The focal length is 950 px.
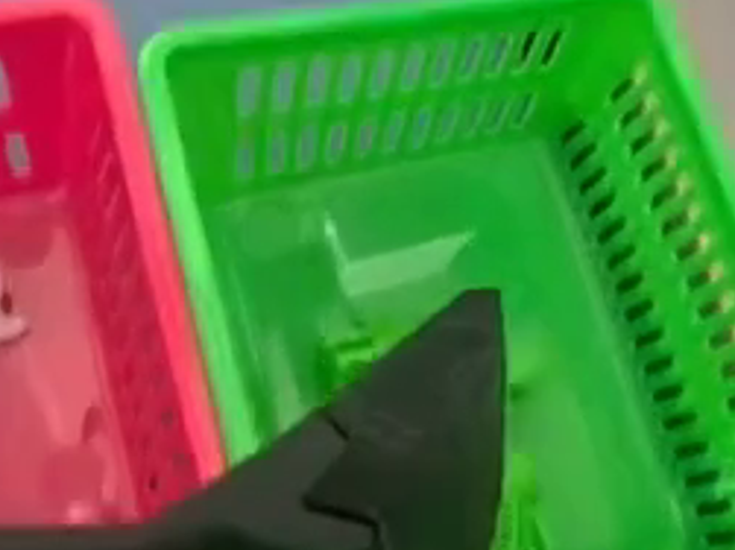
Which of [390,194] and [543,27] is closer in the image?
[543,27]

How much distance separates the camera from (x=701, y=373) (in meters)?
0.208

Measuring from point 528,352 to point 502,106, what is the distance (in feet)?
0.195

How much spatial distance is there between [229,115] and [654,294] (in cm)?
10.3

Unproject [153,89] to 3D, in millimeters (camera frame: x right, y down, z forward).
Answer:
(-36, -33, 173)

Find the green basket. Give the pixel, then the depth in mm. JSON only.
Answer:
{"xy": [472, 244], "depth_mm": 232}

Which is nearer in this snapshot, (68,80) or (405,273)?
(68,80)

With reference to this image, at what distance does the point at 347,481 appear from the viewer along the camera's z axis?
0.219 feet

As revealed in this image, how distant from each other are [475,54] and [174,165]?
0.237 feet

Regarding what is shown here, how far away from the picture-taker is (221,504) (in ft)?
0.216

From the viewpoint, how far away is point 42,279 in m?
0.214

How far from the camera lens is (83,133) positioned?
194mm

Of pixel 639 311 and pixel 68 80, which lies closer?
pixel 68 80

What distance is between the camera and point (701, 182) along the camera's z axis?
19.5 cm

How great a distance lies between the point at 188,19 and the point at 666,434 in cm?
15.3

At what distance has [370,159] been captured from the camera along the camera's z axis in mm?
230

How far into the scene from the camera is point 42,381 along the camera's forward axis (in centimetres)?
20.9

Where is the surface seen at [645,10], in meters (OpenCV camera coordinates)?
(0.061, -0.058, 0.199)
